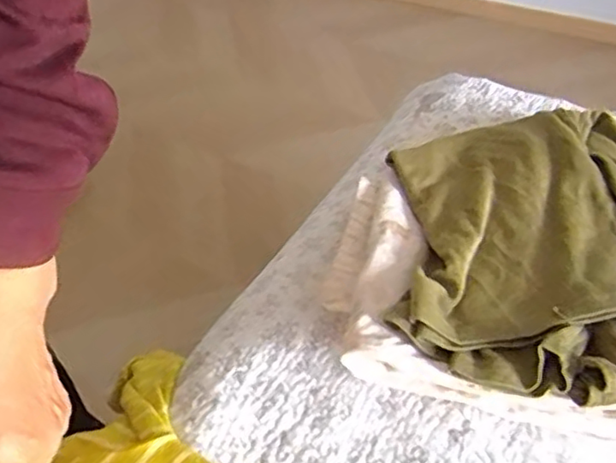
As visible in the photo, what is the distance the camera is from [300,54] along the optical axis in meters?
1.94

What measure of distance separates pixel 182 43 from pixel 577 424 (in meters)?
1.88

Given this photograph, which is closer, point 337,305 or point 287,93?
point 337,305

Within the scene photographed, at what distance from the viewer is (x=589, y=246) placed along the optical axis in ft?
1.40

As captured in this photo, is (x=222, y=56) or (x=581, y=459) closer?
(x=581, y=459)

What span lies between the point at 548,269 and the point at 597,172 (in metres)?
0.12

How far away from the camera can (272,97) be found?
1.85m

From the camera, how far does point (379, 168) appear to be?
0.60 metres

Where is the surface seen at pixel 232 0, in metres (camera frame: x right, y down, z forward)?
(-0.261, -0.795, 2.132)

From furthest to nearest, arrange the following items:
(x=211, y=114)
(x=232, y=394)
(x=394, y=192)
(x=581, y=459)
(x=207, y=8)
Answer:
(x=207, y=8)
(x=211, y=114)
(x=394, y=192)
(x=232, y=394)
(x=581, y=459)

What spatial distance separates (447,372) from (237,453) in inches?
5.70

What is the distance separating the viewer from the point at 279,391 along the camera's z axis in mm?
441

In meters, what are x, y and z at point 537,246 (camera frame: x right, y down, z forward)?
(0.160, 0.010, 0.437)

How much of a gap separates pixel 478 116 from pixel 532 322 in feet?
0.95

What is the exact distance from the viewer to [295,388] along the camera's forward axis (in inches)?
17.35

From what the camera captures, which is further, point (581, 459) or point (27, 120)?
point (581, 459)

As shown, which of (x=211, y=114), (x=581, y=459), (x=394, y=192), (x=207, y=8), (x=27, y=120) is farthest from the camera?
(x=207, y=8)

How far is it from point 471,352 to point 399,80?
1.51 metres

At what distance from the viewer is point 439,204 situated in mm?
478

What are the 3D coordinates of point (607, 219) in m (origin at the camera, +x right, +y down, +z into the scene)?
(0.221, -0.009, 0.460)

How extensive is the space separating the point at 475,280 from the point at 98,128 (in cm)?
25.5

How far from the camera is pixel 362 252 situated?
0.46 meters

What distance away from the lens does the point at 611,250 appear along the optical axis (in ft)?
1.40
